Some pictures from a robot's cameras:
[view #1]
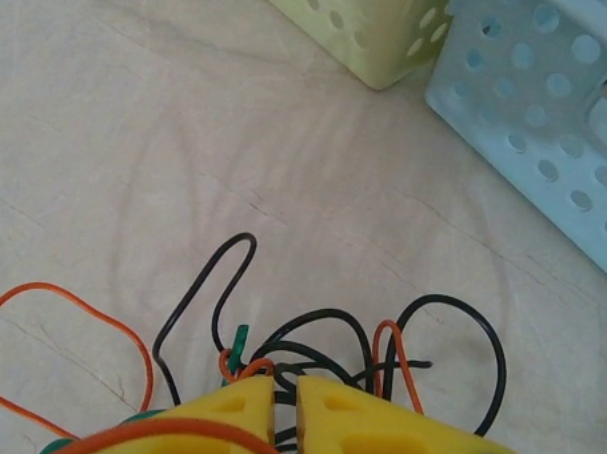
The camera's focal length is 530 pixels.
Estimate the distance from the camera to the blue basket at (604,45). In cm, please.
13.4 cm
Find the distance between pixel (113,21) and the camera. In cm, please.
23.4 cm
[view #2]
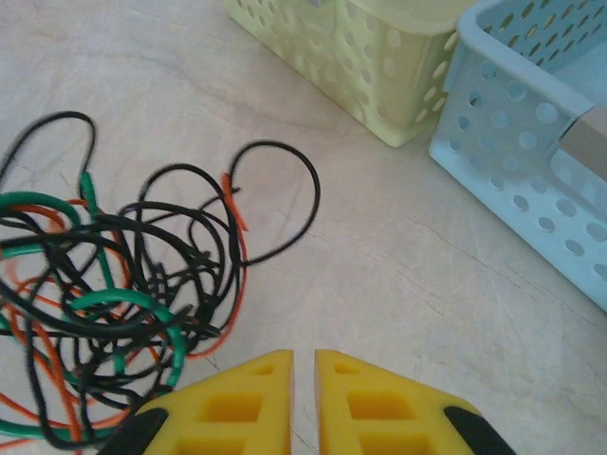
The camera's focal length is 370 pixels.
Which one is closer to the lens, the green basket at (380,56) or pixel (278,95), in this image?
the green basket at (380,56)
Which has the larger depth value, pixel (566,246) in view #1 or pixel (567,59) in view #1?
pixel (566,246) in view #1
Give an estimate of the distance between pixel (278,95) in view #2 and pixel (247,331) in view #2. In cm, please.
15.9 cm
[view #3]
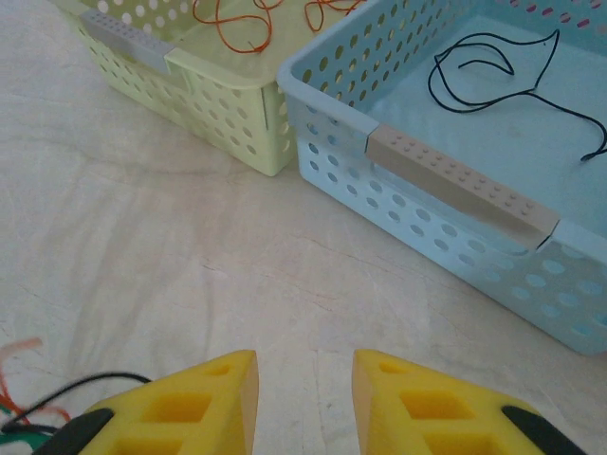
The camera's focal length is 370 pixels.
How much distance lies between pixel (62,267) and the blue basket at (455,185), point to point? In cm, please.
22.6 cm
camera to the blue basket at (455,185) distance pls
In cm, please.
14.5 cm
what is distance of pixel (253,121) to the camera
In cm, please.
21.4 cm
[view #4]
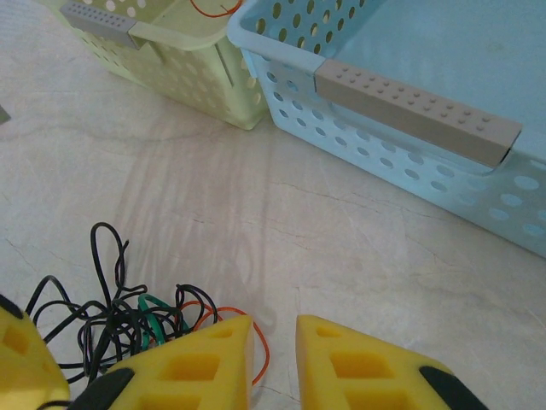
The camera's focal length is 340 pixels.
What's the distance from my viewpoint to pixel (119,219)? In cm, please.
23.8 cm
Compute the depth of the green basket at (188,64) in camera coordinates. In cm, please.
20.7 cm
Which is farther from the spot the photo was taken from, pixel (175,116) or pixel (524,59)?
pixel (175,116)
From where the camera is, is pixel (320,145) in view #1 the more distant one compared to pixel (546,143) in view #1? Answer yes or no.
yes
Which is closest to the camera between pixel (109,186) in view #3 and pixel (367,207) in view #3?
pixel (367,207) in view #3
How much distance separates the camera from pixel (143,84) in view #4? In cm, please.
29.5 cm
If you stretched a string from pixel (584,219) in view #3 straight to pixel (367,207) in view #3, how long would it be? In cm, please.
13.6 cm
